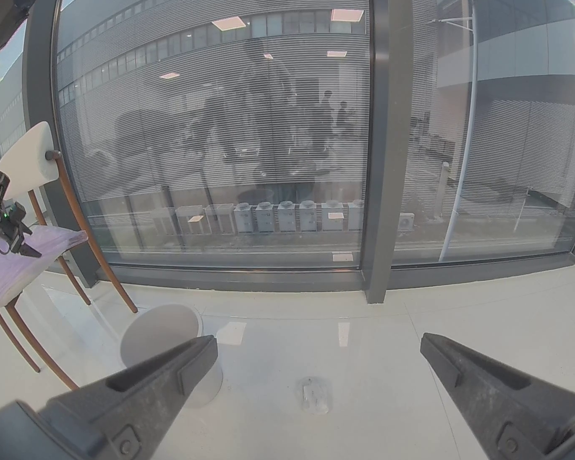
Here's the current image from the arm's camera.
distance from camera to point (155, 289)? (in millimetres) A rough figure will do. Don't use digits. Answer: nine hundred thirty-three millimetres
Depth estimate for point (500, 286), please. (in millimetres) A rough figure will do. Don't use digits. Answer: six hundred eighty-seven millimetres
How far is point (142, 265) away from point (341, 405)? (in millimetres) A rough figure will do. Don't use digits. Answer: one thousand seventy-five millimetres
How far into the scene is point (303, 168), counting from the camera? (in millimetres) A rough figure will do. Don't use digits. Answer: seven hundred thirty-five millimetres
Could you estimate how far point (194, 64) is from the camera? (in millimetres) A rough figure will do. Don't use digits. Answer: six hundred thirteen millimetres
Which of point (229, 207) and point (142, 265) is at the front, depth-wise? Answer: point (229, 207)
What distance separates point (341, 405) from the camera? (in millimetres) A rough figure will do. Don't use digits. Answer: four hundred sixty millimetres
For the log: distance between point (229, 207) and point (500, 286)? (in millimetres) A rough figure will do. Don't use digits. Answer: one thousand two hundred forty millimetres
